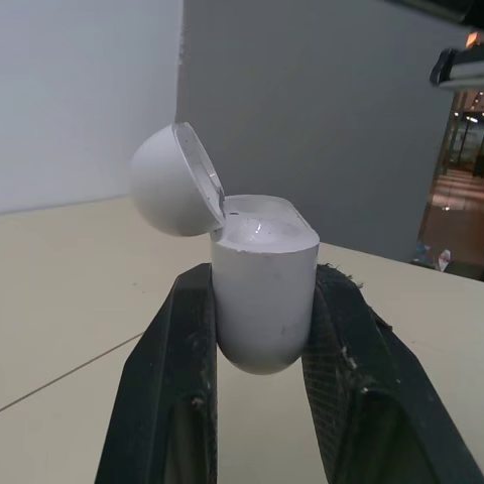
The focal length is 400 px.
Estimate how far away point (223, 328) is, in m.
0.081
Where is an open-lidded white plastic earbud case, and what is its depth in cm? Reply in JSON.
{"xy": [281, 247], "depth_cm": 7.0}
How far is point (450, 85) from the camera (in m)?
0.161
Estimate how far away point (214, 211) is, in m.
0.073
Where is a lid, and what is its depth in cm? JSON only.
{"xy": [176, 191], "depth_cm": 6.9}
